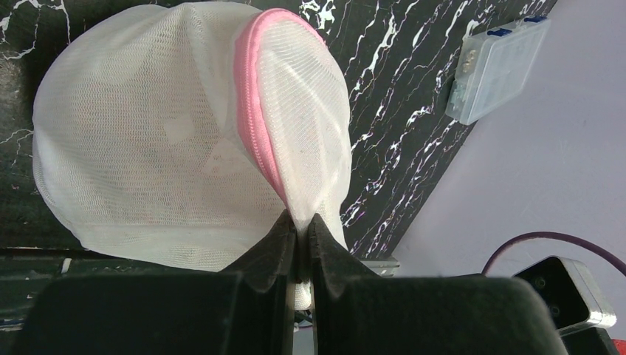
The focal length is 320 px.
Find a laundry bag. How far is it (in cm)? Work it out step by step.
Position in the image: (192, 114)
Endpoints: (34, 136), (348, 136)
Size in pixels = 348 - 34 = 314 px
Actual size: about 15.6 cm
Depth = focal length * actual size / size in pixels = 320 * 15.6 / 314 = 15.9 cm
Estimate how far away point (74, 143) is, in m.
0.157
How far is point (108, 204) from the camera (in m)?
0.165
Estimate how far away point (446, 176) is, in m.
0.719
